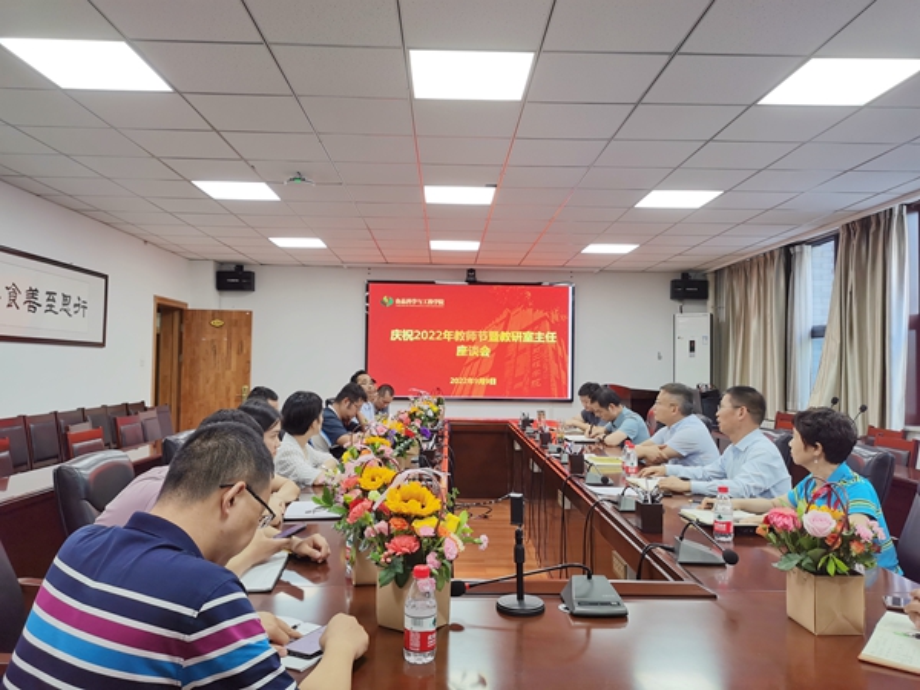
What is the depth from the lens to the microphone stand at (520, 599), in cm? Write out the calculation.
Edges: (516, 528), (540, 613)
Real size across the view ≈ 21.2 cm
Size in the image = √((540 − 516)² + (613 − 528)²) = 88 px
Focal length ≈ 720 px
Distance = focal length × real size ÷ size in the image = 720 × 21.2 ÷ 88 = 173.5 cm
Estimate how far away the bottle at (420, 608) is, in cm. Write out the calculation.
Edges: (421, 564), (419, 664)
Real size across the view ≈ 19.6 cm
Size in the image = √((421 − 419)² + (664 − 564)²) = 100 px
Distance = focal length × real size ÷ size in the image = 720 × 19.6 ÷ 100 = 141.1 cm
